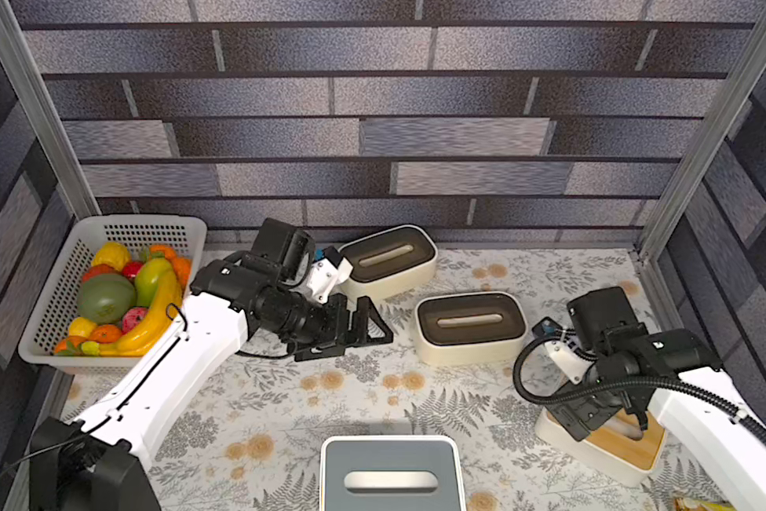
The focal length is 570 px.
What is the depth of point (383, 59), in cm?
96.3
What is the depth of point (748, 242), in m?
0.971
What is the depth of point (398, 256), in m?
1.151
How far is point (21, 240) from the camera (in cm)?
97.2
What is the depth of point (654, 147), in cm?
109.5
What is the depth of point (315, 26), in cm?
91.7
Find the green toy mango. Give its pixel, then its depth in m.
(107, 298), 1.019 m
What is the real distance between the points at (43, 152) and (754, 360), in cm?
129.8
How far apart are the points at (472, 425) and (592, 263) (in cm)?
49.1
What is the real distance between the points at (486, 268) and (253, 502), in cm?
66.1
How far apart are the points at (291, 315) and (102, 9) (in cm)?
60.3
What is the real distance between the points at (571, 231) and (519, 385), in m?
0.706
